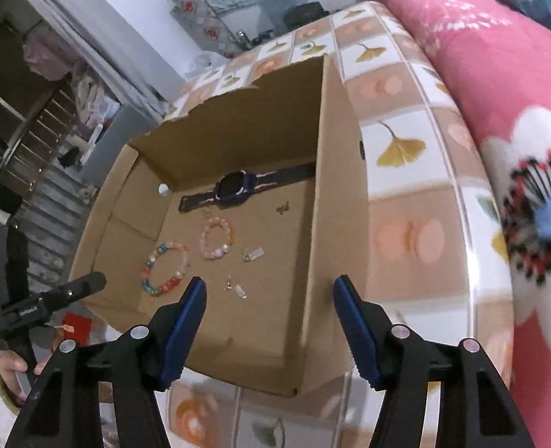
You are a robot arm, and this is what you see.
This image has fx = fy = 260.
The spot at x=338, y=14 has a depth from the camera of 386 mm.
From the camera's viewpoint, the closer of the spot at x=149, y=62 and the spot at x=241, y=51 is the spot at x=149, y=62.
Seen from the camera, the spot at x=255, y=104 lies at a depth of 227 mm.
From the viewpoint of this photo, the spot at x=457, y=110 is 207 mm away.
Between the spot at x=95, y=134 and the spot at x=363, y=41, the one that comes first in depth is the spot at x=363, y=41.
